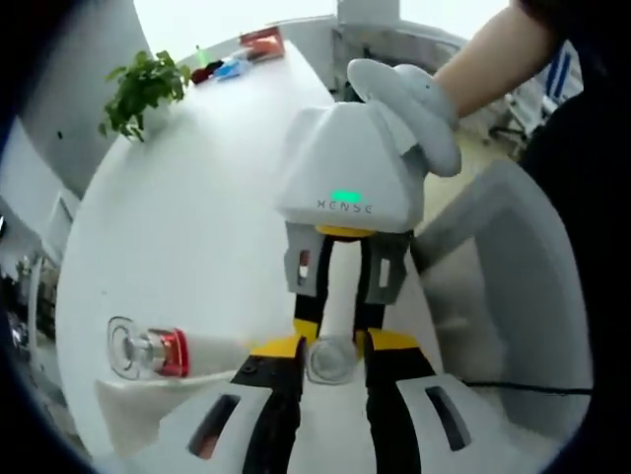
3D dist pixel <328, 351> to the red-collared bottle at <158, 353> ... 0.116 meters
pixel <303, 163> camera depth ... 0.071 meters
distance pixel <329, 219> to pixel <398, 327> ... 0.199 meters
